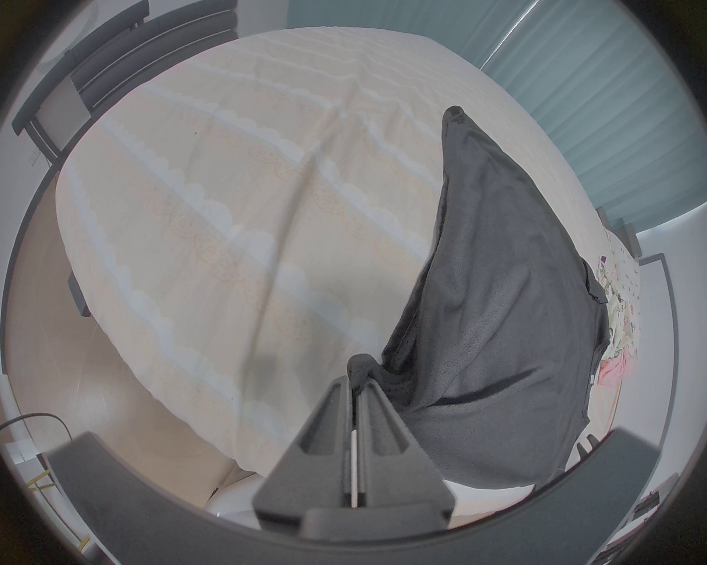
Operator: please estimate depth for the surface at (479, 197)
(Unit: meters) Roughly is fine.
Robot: 0.16 m
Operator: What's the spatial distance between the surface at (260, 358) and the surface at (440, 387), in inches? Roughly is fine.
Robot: 5 in
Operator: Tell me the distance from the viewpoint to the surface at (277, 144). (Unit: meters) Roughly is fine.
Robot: 0.13 m
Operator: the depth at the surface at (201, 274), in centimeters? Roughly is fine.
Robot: 10 cm
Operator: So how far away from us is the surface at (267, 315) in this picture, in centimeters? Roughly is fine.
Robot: 10 cm
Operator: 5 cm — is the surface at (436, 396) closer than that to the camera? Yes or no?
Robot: No
